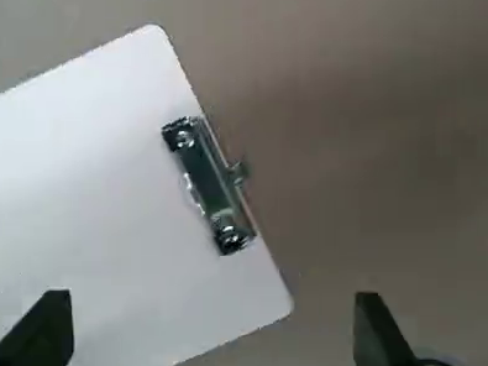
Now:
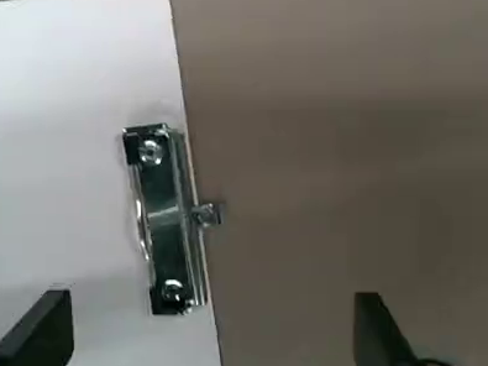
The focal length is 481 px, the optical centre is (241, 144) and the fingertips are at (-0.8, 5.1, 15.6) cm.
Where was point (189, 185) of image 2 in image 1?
[218, 154]
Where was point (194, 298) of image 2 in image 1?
[247, 236]
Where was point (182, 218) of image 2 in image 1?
[220, 179]
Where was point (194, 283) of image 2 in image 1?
[244, 225]
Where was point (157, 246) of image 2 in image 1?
[209, 205]
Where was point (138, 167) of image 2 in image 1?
[178, 152]
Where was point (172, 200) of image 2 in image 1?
[209, 169]
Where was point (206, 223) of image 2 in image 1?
[239, 177]
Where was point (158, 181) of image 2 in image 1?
[195, 158]
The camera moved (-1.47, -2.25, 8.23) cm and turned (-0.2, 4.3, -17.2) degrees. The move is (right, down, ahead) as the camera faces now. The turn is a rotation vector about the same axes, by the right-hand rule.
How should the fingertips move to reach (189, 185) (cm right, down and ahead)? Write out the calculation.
Same point in image 1: (218, 154)
Lens distortion: small
With the camera's turn undone = (218, 154) rotated by (0.2, -4.3, 17.2) degrees = (180, 140)
Disparity in y = 140 - 185 = -45 px
Pixels from centre = 140 - 144 = -4 px
Depth = (focal length * move down - pixels from centre * move ahead) / disparity = (481 * (-2.25) - (-4) * 8.23) / (-45) = (-1082.25 - (-32.92)) / (-45) = -1049.33 / (-45) = 23.3 cm
Right of the camera = (x - centre x) * depth / focal length = (189 - 241) * 23.3 / 481 = -2.5 cm
Down from the camera = (y - centre y) * depth / focal length = (185 - 144) * 23.3 / 481 = 2.0 cm
From the fingertips = (right, down, depth) - fingertips = (-2.5, 2.0, 23.3) - (-0.8, 5.1, 15.6) = (-1.7, -3.1, 7.7) cm
Between the fingers? no
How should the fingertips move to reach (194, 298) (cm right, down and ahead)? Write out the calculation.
Same point in image 1: (247, 236)
Lens distortion: small
With the camera's turn undone = (247, 236) rotated by (0.2, -4.3, 17.2) degrees = (184, 227)
Disparity in y = 227 - 298 = -71 px
Pixels from centre = 227 - 144 = 83 px
Depth = (focal length * move down - pixels from centre * move ahead) / disparity = (481 * (-2.25) - 83 * 8.23) / (-71) = (-1082.25 - 683.09) / (-71) = -1765.34 / (-71) = 24.9 cm
Right of the camera = (x - centre x) * depth / focal length = (194 - 241) * 24.9 / 481 = -2.4 cm
Down from the camera = (y - centre y) * depth / focal length = (298 - 144) * 24.9 / 481 = 8.0 cm
From the fingertips = (right, down, depth) - fingertips = (-2.4, 8.0, 24.9) - (-0.8, 5.1, 15.6) = (-1.6, 2.9, 9.3) cm
Between the fingers? no
